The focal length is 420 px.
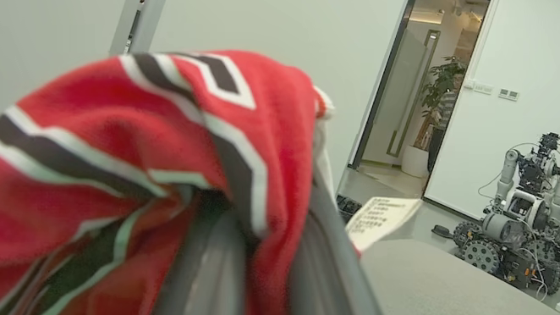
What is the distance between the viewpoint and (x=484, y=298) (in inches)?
40.91

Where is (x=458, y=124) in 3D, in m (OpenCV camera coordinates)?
(1.853, -0.358, 4.404)

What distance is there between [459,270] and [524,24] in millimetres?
3823

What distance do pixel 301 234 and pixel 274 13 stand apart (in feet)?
3.502

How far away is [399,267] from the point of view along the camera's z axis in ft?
3.396

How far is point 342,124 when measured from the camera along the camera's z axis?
149.1 cm

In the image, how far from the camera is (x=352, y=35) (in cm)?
136.2

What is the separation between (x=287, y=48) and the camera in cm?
114.5

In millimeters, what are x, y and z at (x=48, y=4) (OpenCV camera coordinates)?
(-395, -260, 655)

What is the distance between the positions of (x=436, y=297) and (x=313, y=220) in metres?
0.961

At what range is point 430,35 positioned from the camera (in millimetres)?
4739

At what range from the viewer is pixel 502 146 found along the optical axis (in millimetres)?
4141

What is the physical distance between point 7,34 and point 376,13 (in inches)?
45.86

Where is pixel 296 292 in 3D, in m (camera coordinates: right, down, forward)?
(0.003, 0.020, 0.066)

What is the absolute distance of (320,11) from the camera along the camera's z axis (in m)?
1.196

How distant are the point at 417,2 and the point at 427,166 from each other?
1.908 metres

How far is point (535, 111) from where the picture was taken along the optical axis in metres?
3.985
